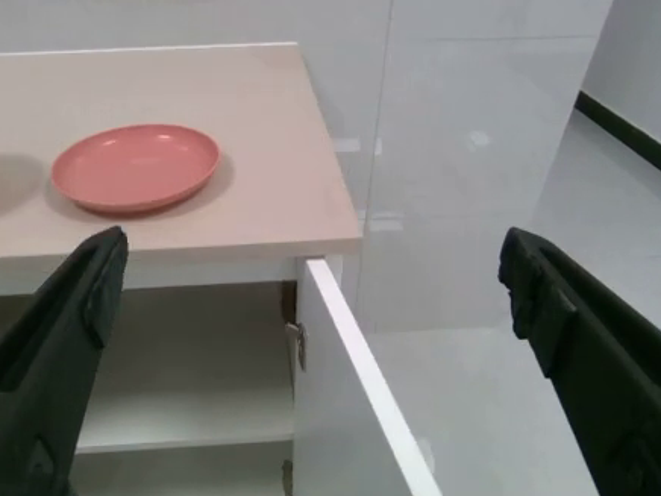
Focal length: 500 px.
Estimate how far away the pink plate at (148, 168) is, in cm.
50.9
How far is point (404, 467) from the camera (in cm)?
29.9
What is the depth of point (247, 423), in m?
0.694
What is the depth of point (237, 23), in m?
0.869
